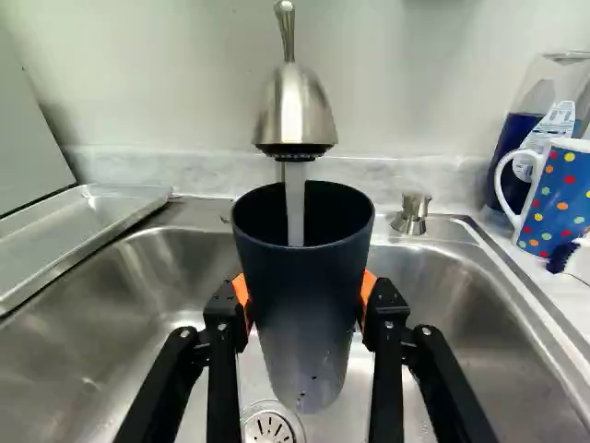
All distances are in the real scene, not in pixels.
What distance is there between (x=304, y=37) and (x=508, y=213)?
406 mm

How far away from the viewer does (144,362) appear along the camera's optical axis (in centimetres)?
36.9

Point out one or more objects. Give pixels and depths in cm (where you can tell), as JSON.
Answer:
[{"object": "metal tray", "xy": [84, 232]}, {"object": "faucet", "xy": [295, 111], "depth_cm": 11.8}, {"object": "small metal knob", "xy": [412, 215], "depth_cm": 34.3}, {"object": "dotted blue mug", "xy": [560, 197]}, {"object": "dark cup", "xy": [304, 315], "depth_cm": 10.7}]

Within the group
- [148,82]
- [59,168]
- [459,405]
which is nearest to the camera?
[459,405]

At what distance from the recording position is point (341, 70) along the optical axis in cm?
35.4

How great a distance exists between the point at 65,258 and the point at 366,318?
356 mm

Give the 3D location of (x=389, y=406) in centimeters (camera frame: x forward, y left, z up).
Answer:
(8.6, -3.4, -6.9)

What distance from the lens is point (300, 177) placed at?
131mm

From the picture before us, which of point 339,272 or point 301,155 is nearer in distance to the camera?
point 339,272

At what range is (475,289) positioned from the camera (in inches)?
11.14

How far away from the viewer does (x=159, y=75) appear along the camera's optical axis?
391 millimetres

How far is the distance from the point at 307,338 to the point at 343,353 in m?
0.043

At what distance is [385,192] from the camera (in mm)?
424

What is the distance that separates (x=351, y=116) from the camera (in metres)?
0.388

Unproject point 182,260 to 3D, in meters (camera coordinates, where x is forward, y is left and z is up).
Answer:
(0.399, 0.219, -0.053)

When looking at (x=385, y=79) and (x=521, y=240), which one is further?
(x=385, y=79)

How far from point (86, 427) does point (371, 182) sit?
578 millimetres

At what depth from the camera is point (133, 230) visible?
0.365m
